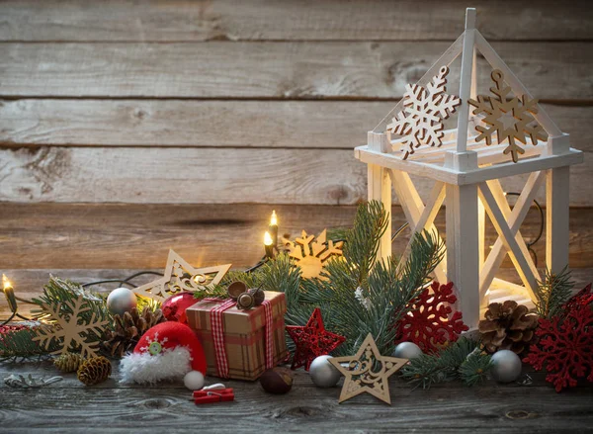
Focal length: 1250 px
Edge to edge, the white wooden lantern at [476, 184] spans 8 in.
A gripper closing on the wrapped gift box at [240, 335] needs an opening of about 3 in.
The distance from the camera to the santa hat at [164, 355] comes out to 46 in.
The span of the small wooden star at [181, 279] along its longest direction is 4 in.
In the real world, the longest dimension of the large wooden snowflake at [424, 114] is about 4 in.
